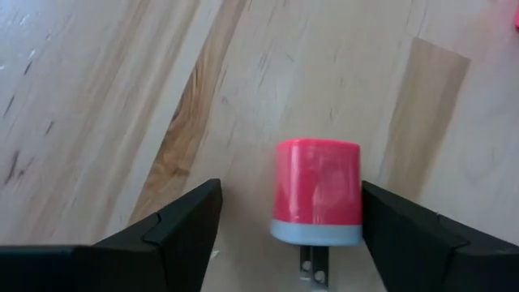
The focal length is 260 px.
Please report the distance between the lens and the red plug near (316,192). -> 3.3in
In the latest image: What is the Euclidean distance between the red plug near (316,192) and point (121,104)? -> 3.3in
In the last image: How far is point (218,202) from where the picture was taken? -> 3.9in
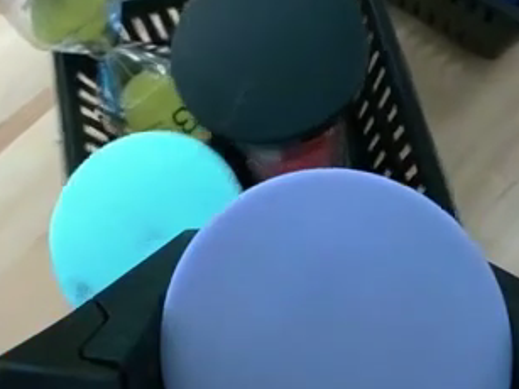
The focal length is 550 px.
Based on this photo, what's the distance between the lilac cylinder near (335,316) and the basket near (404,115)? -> 4.6in
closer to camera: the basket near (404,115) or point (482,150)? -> The basket near (404,115)
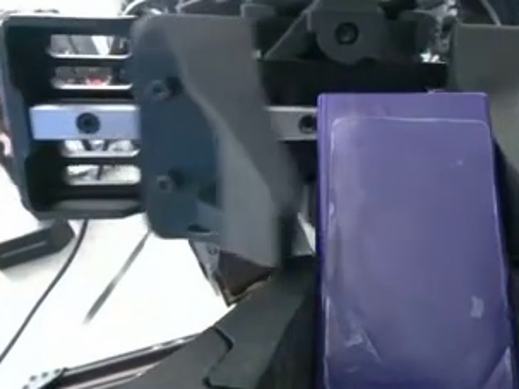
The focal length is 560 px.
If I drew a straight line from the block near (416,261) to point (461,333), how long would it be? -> 0.6in
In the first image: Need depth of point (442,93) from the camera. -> 4.8in
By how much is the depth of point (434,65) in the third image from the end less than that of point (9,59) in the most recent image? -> 1.6in
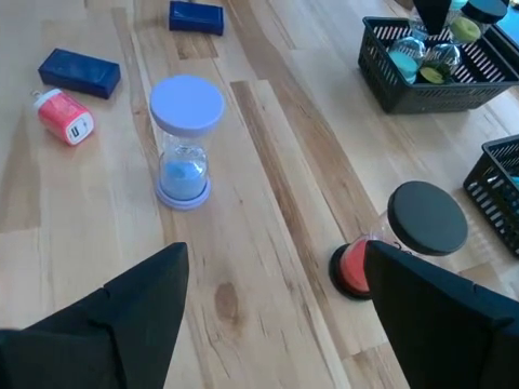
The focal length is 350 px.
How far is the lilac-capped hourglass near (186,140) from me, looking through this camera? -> 8.5in
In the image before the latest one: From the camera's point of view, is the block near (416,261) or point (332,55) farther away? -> Point (332,55)
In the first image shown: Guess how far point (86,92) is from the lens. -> 4.1in
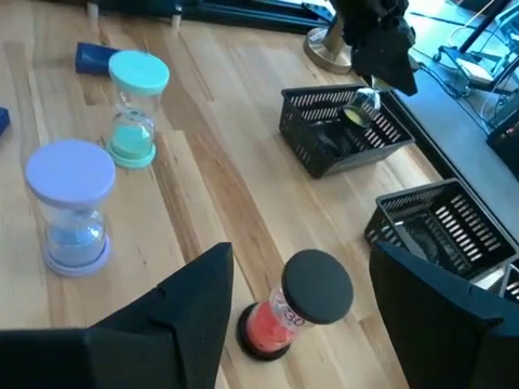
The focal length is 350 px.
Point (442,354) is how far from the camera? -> 2.7in
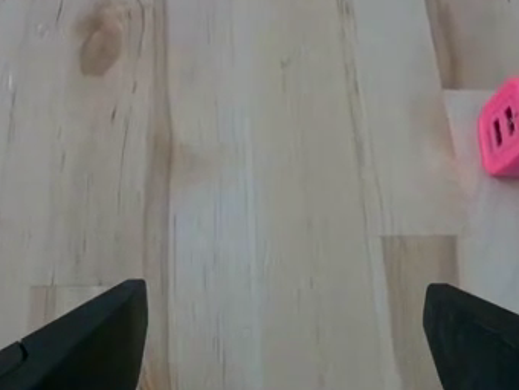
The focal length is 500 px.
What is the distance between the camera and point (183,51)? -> 9.0in
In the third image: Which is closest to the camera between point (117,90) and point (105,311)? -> Point (117,90)
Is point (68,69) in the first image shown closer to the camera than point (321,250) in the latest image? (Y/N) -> Y
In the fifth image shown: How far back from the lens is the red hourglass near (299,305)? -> 7.7in
